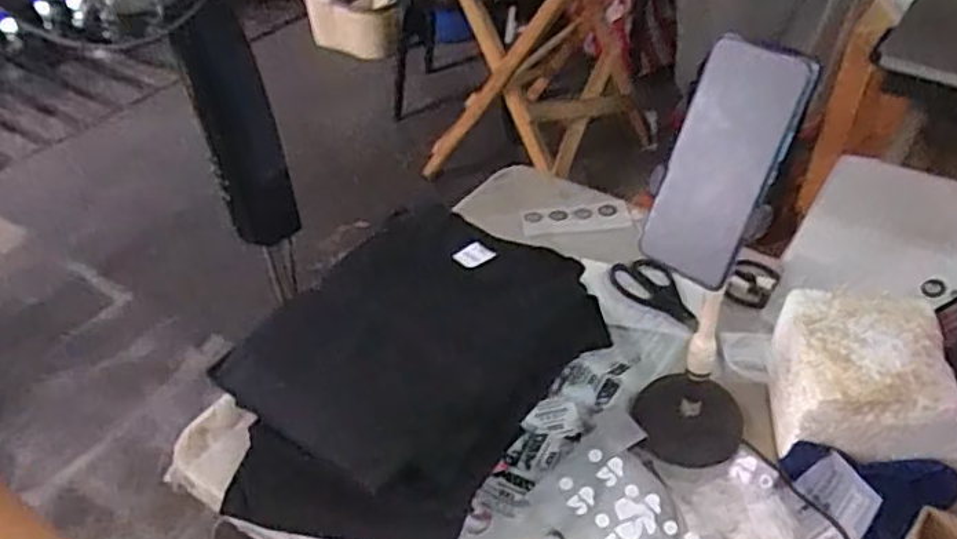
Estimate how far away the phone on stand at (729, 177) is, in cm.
53.7
